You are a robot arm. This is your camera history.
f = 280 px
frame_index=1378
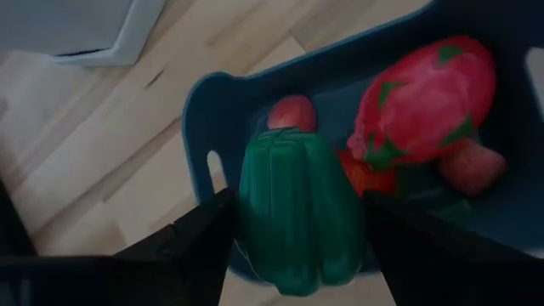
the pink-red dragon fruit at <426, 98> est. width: 4.6 centimeters
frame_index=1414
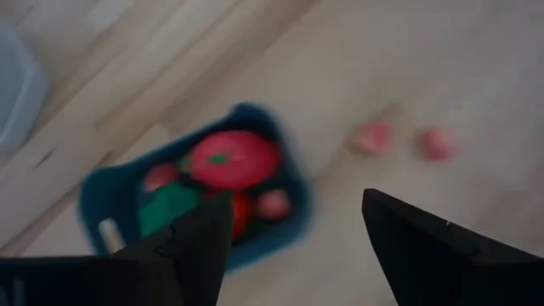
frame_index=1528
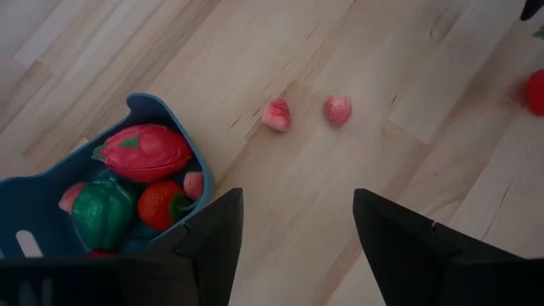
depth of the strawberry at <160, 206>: 21.7 centimeters
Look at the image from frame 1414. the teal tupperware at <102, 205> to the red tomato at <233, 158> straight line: 10.6 centimeters
